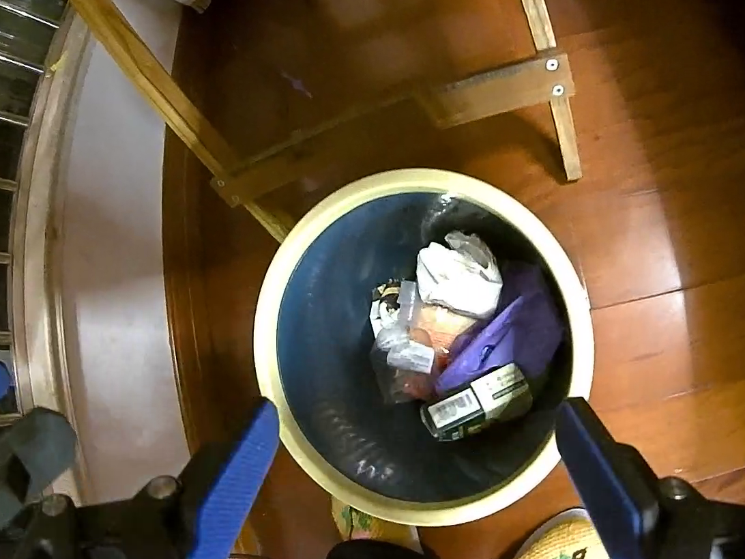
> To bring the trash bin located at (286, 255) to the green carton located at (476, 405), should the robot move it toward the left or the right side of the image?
right
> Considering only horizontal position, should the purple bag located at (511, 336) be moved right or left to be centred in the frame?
left
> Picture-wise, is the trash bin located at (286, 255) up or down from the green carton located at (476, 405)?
up
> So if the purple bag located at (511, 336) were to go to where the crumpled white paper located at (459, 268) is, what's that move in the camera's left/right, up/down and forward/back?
left by 0.045 m; up by 0.058 m; back by 0.002 m
